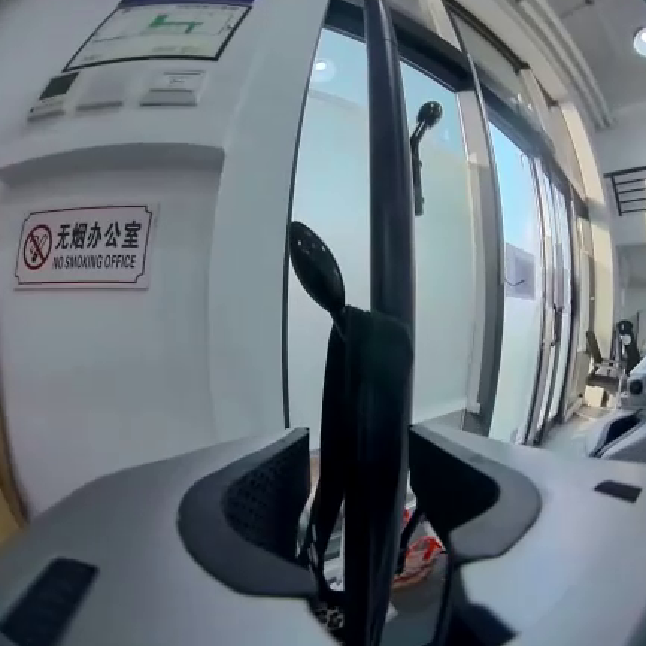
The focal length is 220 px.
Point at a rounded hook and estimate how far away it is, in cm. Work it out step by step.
Position in the image: (315, 263)
Endpoints: (294, 223), (342, 320)
Size in the image = sqrt((342 - 294)^2 + (320 - 223)^2) = 108 px
True size: about 4.9 cm
Distance = focal length * true size / size in the image = 220 * 4.9 / 108 = 10.0 cm
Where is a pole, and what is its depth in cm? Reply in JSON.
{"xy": [391, 164], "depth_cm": 10.6}
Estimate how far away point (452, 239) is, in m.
0.93
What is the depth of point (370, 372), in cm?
9.3
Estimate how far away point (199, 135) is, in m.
0.20
